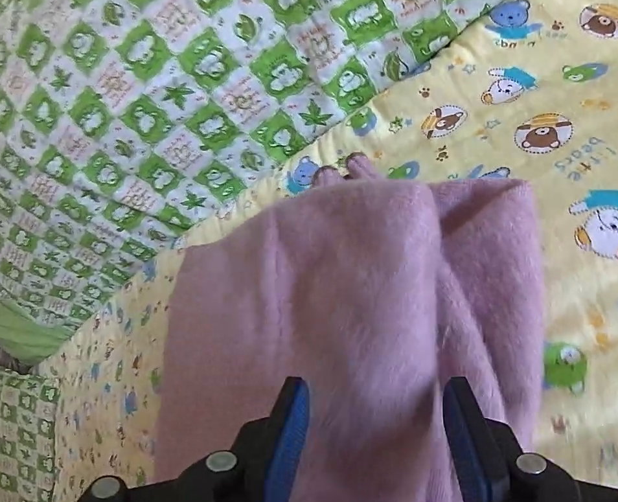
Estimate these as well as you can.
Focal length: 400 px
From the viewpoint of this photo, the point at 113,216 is 40.6 centimeters away.
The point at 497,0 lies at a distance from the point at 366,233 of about 18.8 centimeters.
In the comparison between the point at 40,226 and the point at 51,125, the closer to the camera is the point at 51,125.
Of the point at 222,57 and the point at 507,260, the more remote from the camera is the point at 222,57.
